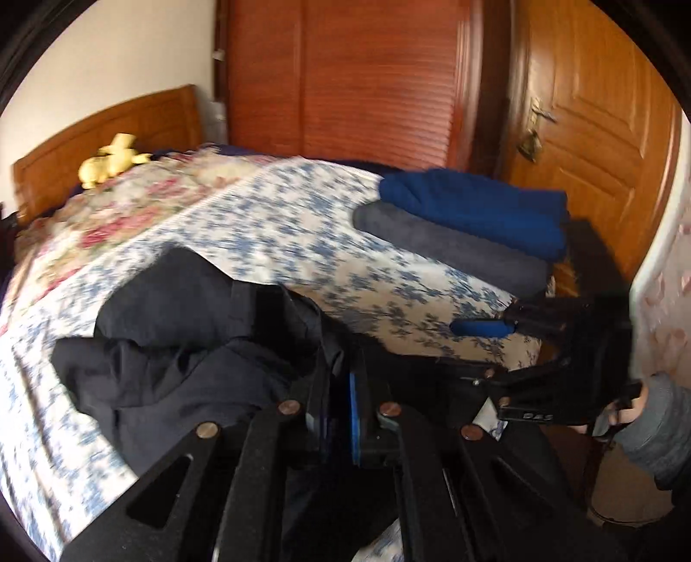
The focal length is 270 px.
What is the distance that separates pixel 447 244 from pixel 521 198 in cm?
18.7

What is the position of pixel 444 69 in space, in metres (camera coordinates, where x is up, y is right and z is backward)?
(0.621, 0.290, -0.525)

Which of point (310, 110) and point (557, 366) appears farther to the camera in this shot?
point (310, 110)

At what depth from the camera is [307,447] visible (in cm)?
6.5

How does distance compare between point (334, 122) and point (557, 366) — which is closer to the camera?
point (557, 366)

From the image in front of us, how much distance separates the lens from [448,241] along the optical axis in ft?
1.36

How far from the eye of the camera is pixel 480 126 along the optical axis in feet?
2.04

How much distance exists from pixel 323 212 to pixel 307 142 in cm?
60.5

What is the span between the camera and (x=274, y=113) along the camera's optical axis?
1.06 meters

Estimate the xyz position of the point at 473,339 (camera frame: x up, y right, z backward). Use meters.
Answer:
(-0.069, 0.176, -0.322)

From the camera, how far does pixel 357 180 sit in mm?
703

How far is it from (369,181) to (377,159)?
229 millimetres

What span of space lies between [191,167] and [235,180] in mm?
542

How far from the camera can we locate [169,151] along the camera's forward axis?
122.7 cm

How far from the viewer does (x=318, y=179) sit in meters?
0.72

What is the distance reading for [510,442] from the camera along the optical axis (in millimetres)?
221

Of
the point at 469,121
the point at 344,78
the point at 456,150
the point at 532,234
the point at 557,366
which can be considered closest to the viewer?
the point at 557,366

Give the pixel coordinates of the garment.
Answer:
(182, 346)
